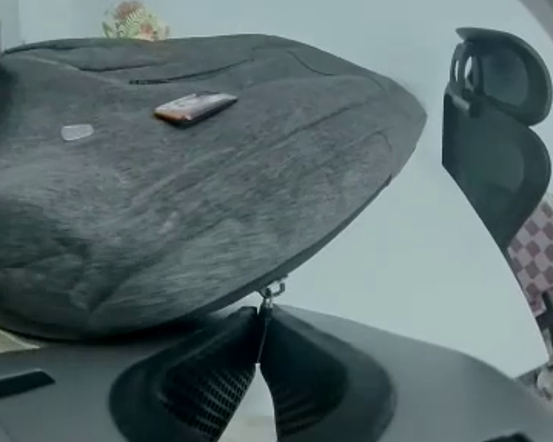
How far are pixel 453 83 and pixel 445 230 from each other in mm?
436

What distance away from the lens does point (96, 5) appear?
421 millimetres

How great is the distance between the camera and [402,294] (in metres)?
0.169

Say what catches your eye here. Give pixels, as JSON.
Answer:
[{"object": "office chair", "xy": [496, 131]}]

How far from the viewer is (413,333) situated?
14.9cm

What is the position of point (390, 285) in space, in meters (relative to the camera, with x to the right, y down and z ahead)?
(0.088, 0.051, 0.171)

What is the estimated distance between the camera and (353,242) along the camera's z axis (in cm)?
19.0

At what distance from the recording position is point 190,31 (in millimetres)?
532

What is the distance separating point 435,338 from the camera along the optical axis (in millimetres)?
151

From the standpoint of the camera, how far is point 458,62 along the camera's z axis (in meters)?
0.370

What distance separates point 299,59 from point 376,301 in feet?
0.940

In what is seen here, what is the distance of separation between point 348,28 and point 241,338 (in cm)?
78.5

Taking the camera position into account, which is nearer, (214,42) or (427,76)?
(214,42)

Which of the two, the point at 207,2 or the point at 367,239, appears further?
the point at 207,2

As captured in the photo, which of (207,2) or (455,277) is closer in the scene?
(455,277)

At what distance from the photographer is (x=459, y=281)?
0.645 ft

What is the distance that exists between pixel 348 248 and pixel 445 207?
8.04 inches

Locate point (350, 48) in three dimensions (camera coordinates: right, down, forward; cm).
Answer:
(23.4, -51.5, 57.7)
